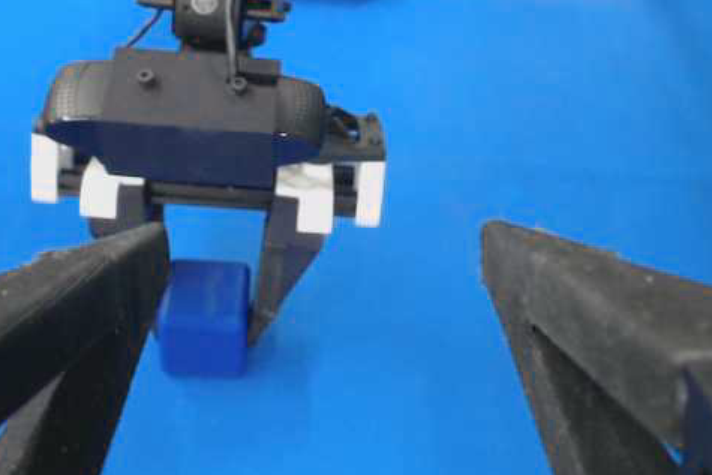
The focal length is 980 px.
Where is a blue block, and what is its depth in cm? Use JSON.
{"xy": [201, 321], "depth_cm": 42.5}
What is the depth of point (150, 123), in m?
0.329
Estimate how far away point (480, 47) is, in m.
0.662
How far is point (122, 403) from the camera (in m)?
0.135
